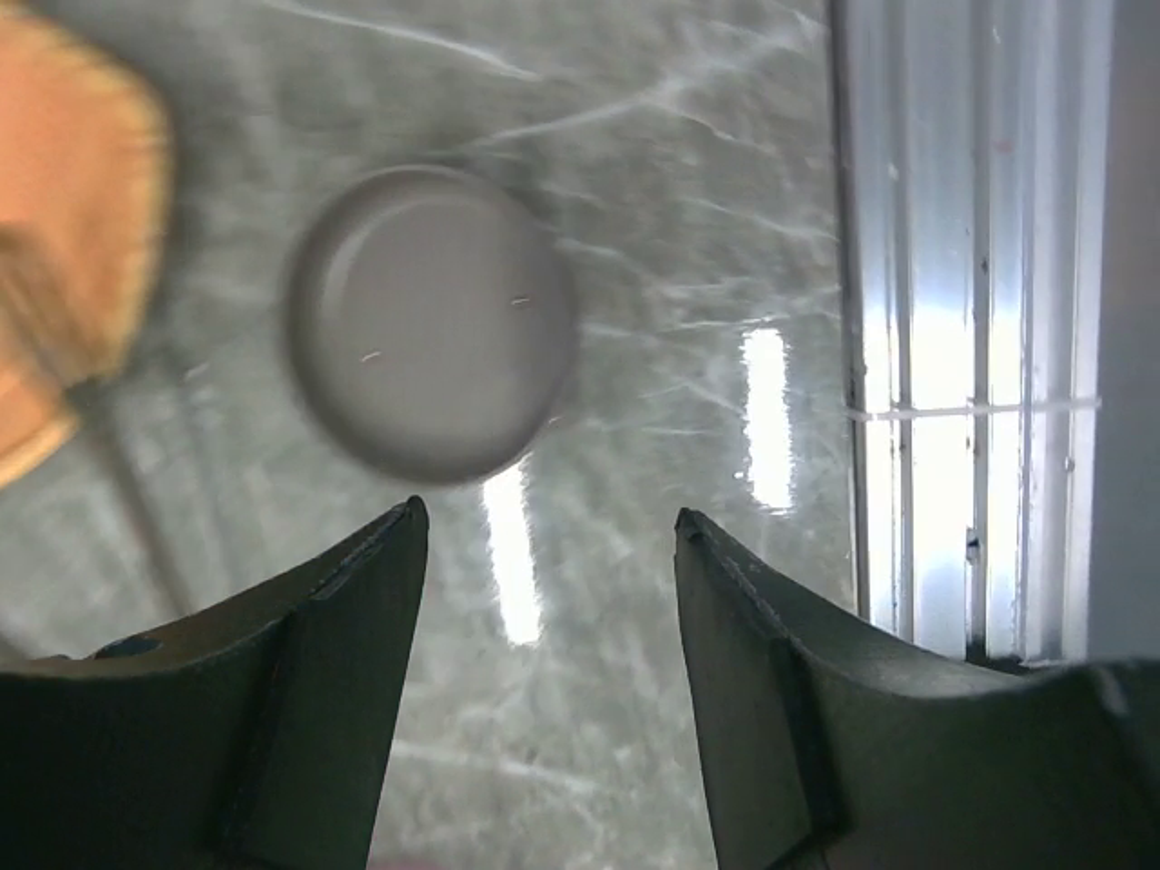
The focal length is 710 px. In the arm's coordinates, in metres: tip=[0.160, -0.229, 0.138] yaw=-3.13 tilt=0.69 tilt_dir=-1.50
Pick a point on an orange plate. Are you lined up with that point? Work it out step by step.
Orange plate: at (82, 122)
Spot straight below the gripper: (582, 418)
Error right in the picture ≈ -0.170 m
Error up in the picture ≈ 0.104 m
Picture right, in the arm's axes = (cos(yaw), sin(yaw)) = (cos(-3.13), sin(-3.13)) = (-1.000, -0.012)
Picture up, in the arm's axes = (-sin(yaw), cos(yaw)) = (0.012, -1.000)
Move = error right * picture right + error up * picture up = -0.170 * (-1.000, -0.012) + 0.104 * (0.012, -1.000) = (0.171, -0.102) m
New position = tip + move = (0.160, -0.229) + (0.171, -0.102) = (0.331, -0.331) m
Length of the move = sqrt(0.171^2 + (-0.102)^2) = 0.199 m
Lined up (within 0.02 m)? 0.199 >= 0.02, so no
